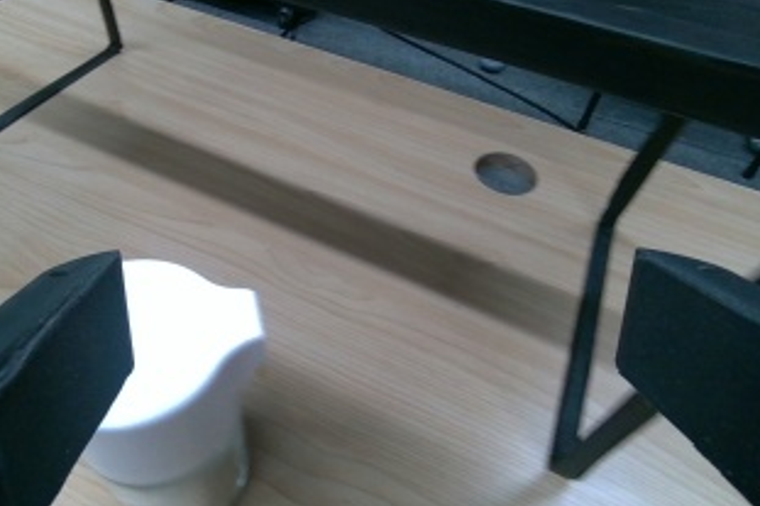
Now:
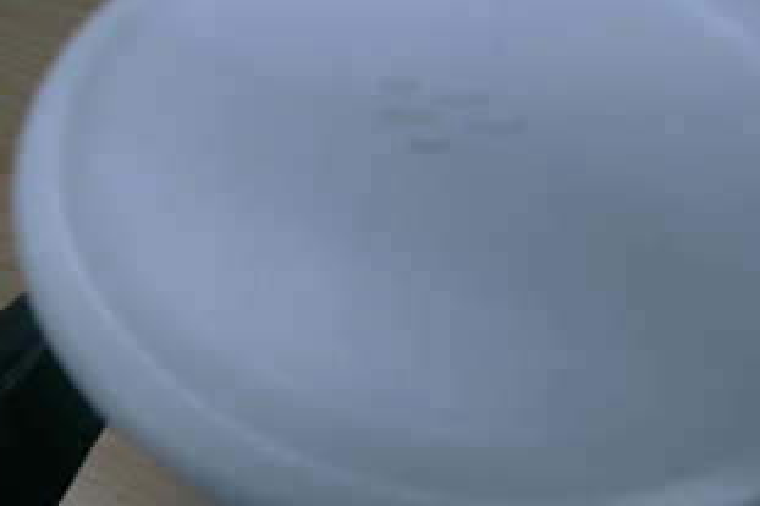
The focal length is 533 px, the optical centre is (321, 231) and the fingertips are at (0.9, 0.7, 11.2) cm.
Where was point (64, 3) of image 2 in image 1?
[46, 163]
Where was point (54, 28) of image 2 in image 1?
[38, 182]
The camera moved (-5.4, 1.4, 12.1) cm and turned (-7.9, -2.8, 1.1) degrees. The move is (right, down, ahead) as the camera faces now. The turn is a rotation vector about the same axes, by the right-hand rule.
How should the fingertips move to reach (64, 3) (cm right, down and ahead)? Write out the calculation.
Same point in image 1: (46, 163)
Lens distortion: small
Without the rotation = (46, 163) rotated by (7.9, 2.8, -1.1) degrees = (70, 94)
Parallax in y = 94 - 3 = 91 px
Pixels from centre = 94 - 231 = -137 px
Depth = (focal length * move down - pixels from centre * move ahead) / parallax = (533 * 1.4 - (-137) * 12.1) / 91 = (746.2 - (-1657.7)) / 91 = 2403.9 / 91 = 26.4 cm
Right of the camera: about -12.9 cm
Down from the camera: about -11.5 cm
Offset = (right, down, depth) - fingertips = (-12.9, -11.5, 26.4) - (0.9, 0.7, 11.2) = (-13.8, -12.2, 15.2) cm
Would closing now pinch that exact spot? no
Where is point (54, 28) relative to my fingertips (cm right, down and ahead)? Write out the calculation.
Same point in image 1: (38, 182)
Lens distortion: small
Without the rotation = (38, 182) rotated by (7.9, 2.8, -1.1) degrees = (63, 114)
Parallax in y = 114 - 28 = 86 px
Pixels from centre = 114 - 231 = -117 px
Depth = (focal length * move down - pixels from centre * move ahead) / parallax = (533 * 1.4 - (-117) * 12.1) / 86 = (746.2 - (-1415.7)) / 86 = 2161.9 / 86 = 25.1 cm
Right of the camera = (x - centre x) * depth / focal length = (54 - 321) * 25.1 / 533 = -12.6 cm
Down from the camera = (y - centre y) * depth / focal length = (28 - 231) * 25.1 / 533 = -9.6 cm
Offset = (right, down, depth) - fingertips = (-12.6, -9.6, 25.1) - (0.9, 0.7, 11.2) = (-13.5, -10.3, 13.9) cm
Would closing now pinch that exact spot? no
